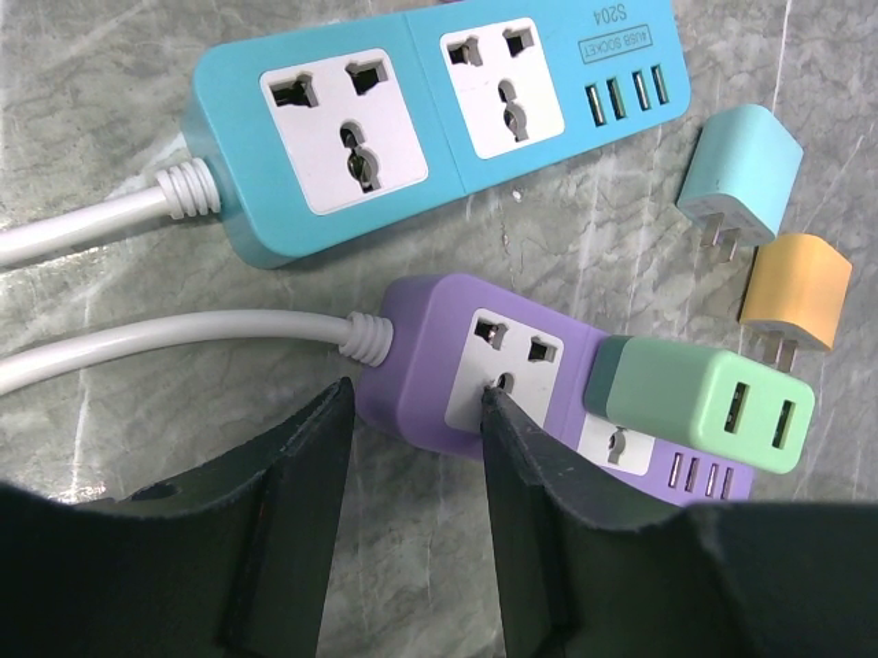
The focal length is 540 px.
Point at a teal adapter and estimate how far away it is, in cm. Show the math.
Pixel: (742, 172)
Endpoints: (719, 241), (765, 108)
Span in pixels = √((765 - 719)² + (241 - 108)²) = 141 px
Real span ≈ 5.5 cm
Depth = focal length · real span / span in pixels = 540 · 5.5 / 141 = 21.1 cm
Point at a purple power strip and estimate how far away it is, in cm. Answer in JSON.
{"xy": [404, 394], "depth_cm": 13.8}
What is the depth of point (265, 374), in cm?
15.2
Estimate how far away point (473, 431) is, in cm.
14.8
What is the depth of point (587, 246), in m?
0.206
